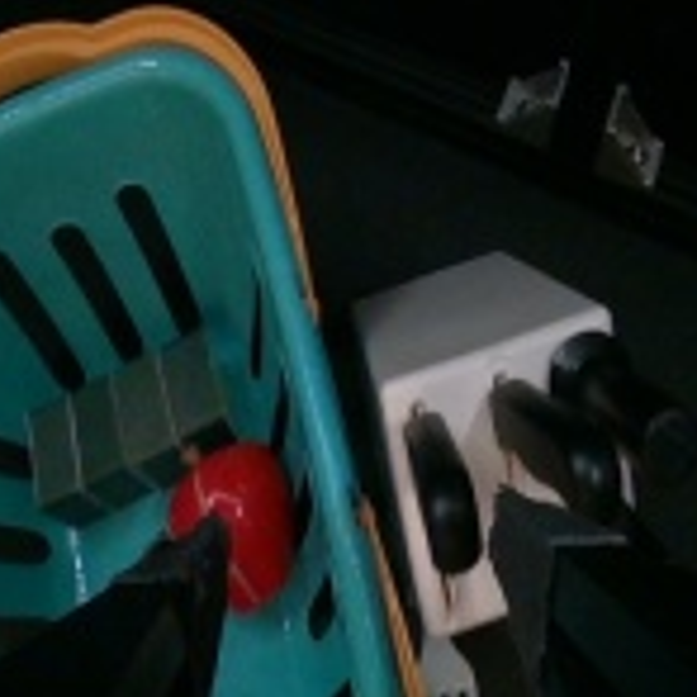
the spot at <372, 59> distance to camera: 43.1 cm
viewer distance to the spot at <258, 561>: 32.2 cm
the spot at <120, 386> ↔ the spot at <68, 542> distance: 7.5 cm
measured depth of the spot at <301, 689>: 34.3 cm
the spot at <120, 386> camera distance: 35.1 cm
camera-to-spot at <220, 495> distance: 32.0 cm
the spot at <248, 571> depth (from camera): 32.0 cm
